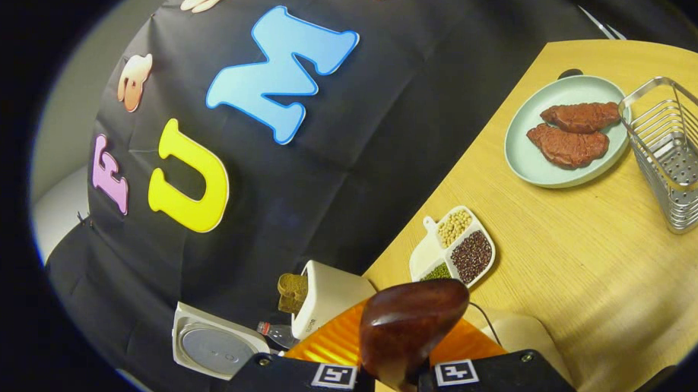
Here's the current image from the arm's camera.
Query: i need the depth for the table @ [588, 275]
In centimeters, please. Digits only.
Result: 13.8
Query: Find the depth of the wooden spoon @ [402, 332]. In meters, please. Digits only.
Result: 0.051
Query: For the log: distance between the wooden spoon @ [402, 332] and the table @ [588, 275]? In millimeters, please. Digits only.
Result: 239
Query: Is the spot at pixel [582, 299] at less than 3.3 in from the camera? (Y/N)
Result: N.
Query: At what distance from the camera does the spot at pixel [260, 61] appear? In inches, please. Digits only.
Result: 20.7
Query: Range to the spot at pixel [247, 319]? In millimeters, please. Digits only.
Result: 772
